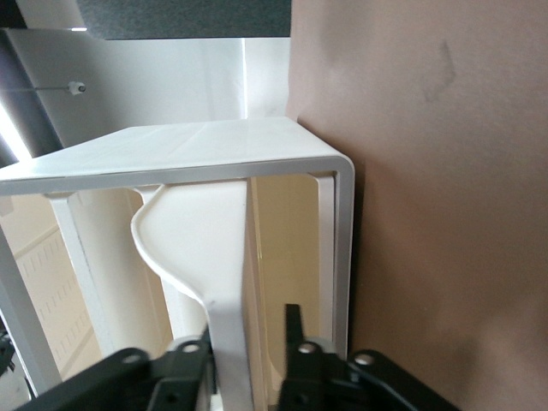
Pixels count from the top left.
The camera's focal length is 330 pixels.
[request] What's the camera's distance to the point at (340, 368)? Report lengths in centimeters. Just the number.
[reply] 11.3
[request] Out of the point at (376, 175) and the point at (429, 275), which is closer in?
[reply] point at (429, 275)
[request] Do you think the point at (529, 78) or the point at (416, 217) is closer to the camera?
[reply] point at (529, 78)
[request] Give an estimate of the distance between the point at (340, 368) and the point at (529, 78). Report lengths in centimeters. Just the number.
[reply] 10.9
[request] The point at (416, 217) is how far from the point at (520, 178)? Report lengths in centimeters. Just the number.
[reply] 7.0
